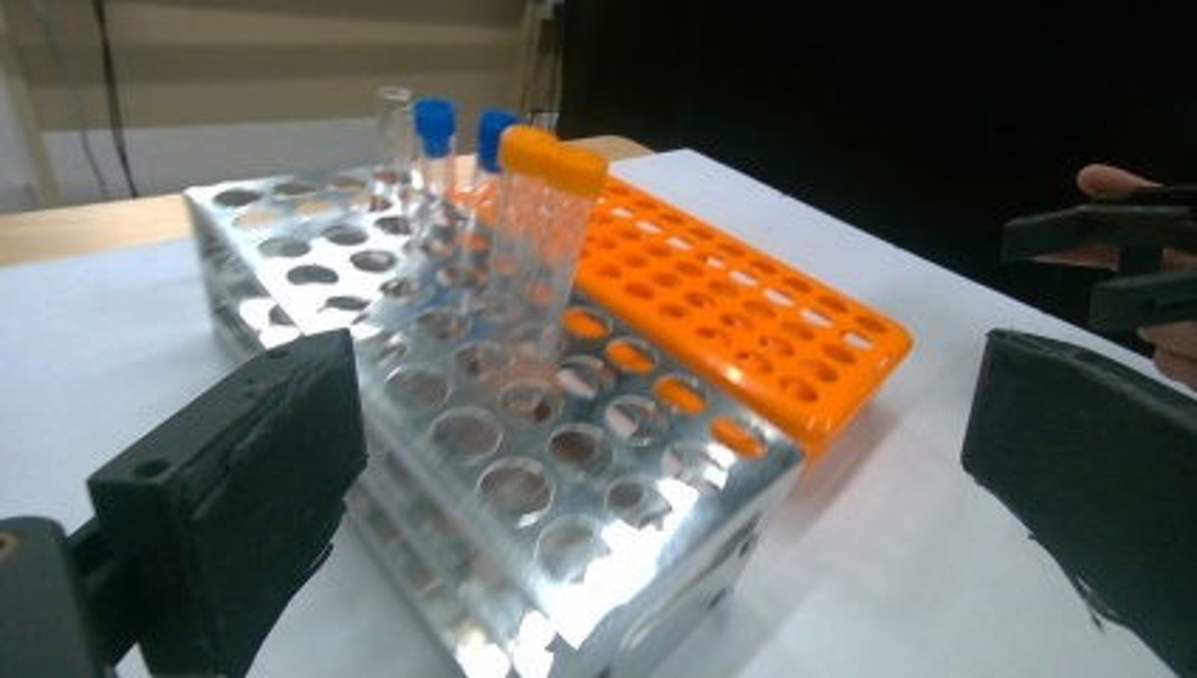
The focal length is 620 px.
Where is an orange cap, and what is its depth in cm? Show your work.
Position in the image: (580, 165)
Edge pixels: (550, 163), (605, 177)
Span in the image = √((605 - 550)² + (177 - 163)²) = 57 px
Actual span ≈ 1.9 cm
Distance from the camera = focal length · actual span / span in the image = 620 · 1.9 / 57 = 20.7 cm
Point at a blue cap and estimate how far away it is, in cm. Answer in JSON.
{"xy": [433, 108], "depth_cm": 24.0}
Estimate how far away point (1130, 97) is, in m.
0.83
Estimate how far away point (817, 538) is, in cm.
26.1
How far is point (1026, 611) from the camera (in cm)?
24.9
